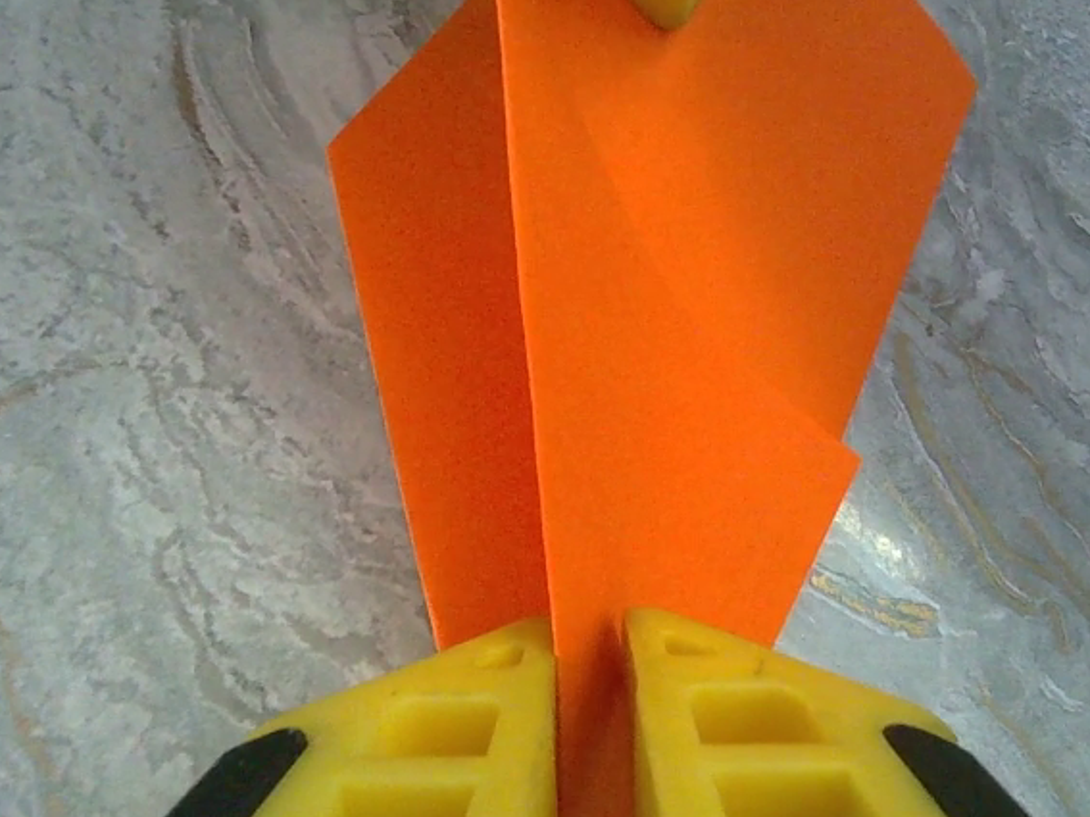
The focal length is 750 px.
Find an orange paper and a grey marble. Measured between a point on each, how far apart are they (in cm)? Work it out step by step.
Orange paper: at (648, 395), depth ≈ 10.5 cm
Grey marble: at (191, 556), depth ≈ 9.8 cm
Offset across the image ≈ 6.4 cm
Depth offset = 10.5 − 9.8 = 0.7 cm
Total distance = √(offset across the image² + depth offset²) = √(6.4² + 0.7²) = 6.4 cm
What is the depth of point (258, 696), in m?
0.095
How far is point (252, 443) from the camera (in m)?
0.104
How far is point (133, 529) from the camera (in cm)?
9.7
